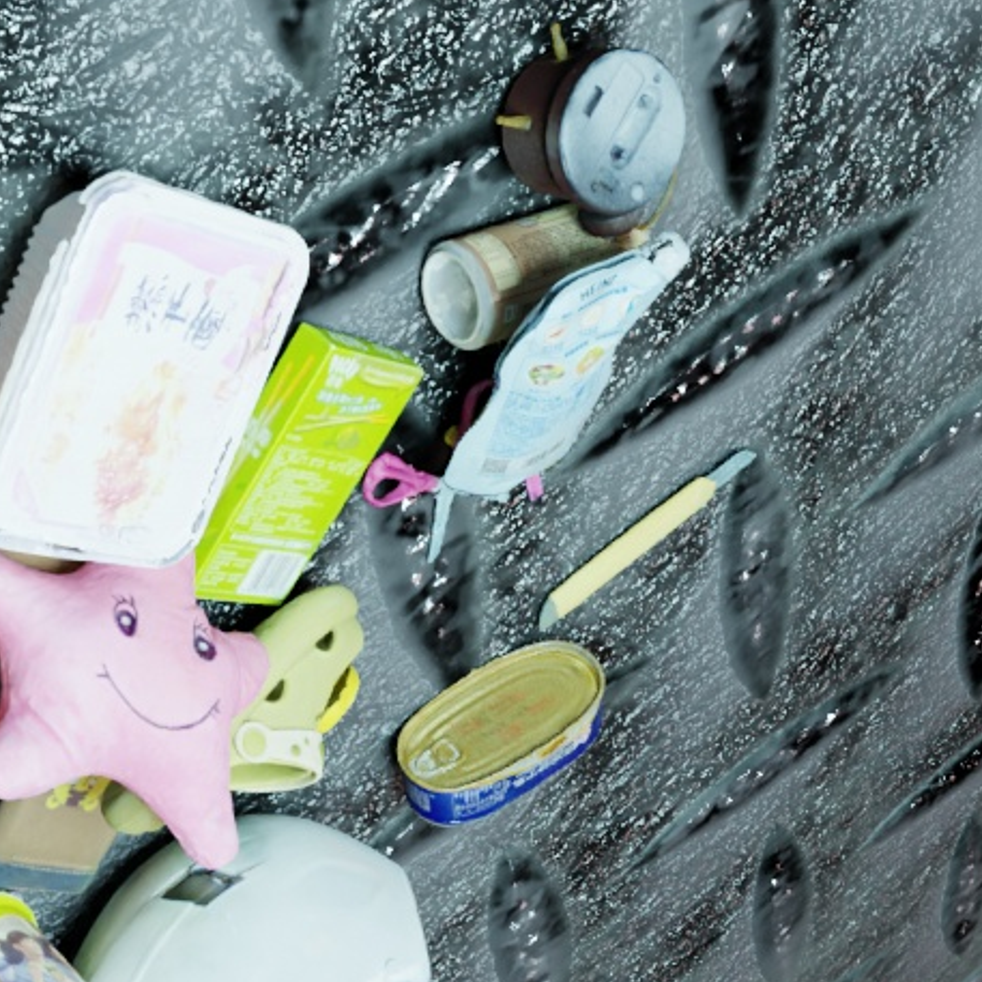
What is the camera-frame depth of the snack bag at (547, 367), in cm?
103.9
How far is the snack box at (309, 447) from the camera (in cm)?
103.9
